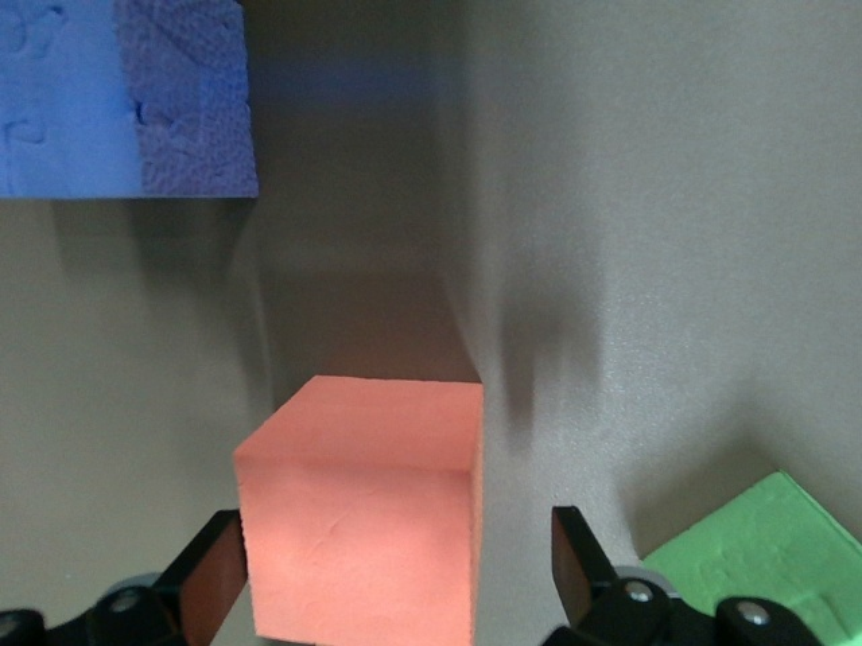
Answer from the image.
Tell me the gap between the fingertips and the pink block at column 360, row 477.
A: 0.8 in
B: 1.7 in

B

Lateral shift needed to align the end effector with the green block at column 773, row 545?
A: 4.4 in left
B: 4.4 in right

B

vertical offset, wrist-cam image, gripper line to the green block at column 773, row 545

0.2 in down

